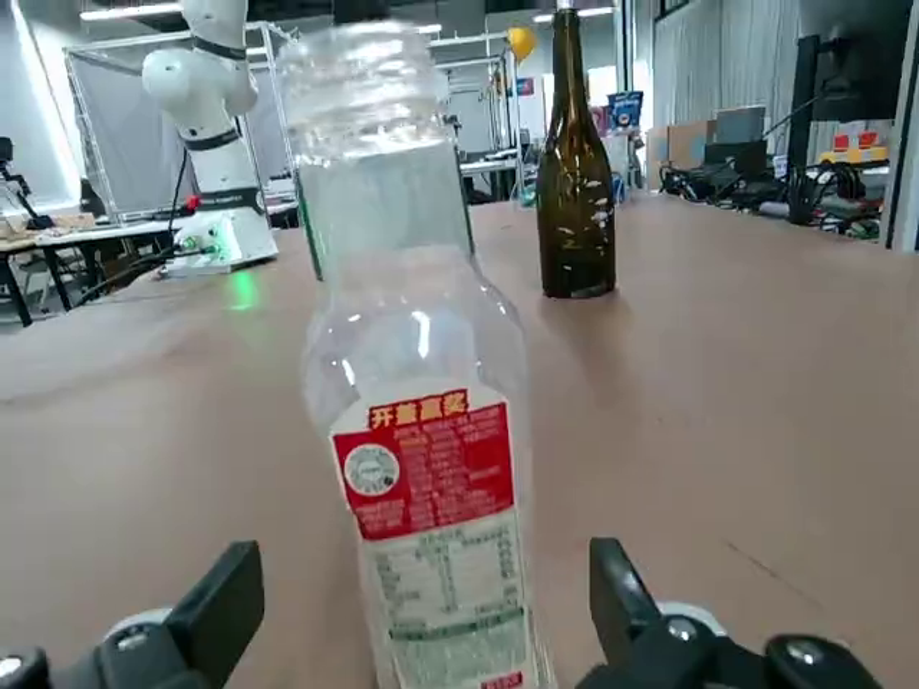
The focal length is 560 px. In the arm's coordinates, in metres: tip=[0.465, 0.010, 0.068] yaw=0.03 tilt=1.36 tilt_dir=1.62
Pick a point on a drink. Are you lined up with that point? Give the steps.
Drink: at (417, 432)
Going straight down, the gripper lands at: (430, 541)
Error right in the image ≈ 0.004 m
Error up in the image ≈ -0.016 m, after correcting for the viewing angle (in raw pixels, the point is above the landing spot)
Image right, in the arm's axes = (cos(yaw), sin(yaw)) = (cos(0.03), sin(0.03)) = (1.000, 0.030)
Image up, in the arm's axes = (-sin(yaw), cos(yaw)) = (-0.030, 1.000)
Move = error right * image right + error up * image up = 0.004 * (1.000, 0.030) + (-0.016) * (-0.030, 1.000) = (0.004, -0.016) m
New position = tip + move = (0.465, 0.010) + (0.004, -0.016) = (0.469, -0.006) m
Distance to move = sqrt(0.004^2 + (-0.016)^2) = 0.016 m
Lined up (within 0.02 m)? 0.016 < 0.02, so yes
